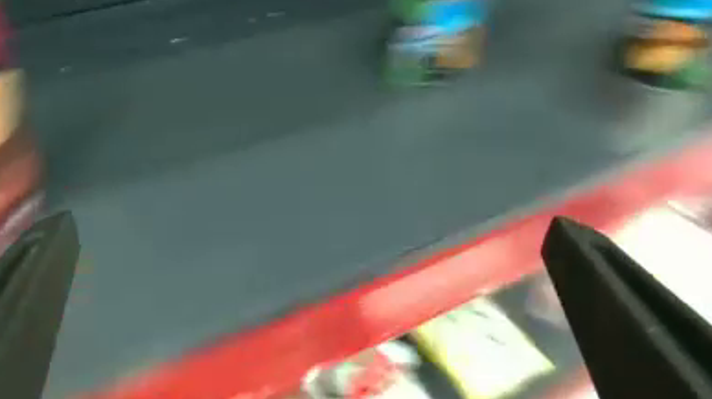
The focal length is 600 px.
Operator: I wonder if the surface at (170, 234) is further away from the camera than the surface at (631, 79). (Y/N)
Robot: N
Operator: Depth reading at the surface at (282, 34)? Reply in plain English.
Robot: In this image, the depth of the surface at (282, 34) is roughly 0.540 m.
Operator: What distance is the surface at (297, 153) from the camera at? Reply in plain English.
Robot: The surface at (297, 153) has a depth from the camera of 0.410 m.
Operator: does the surface at (367, 103) sit further than 0.86 m away from the lens
(Y/N)
Robot: N
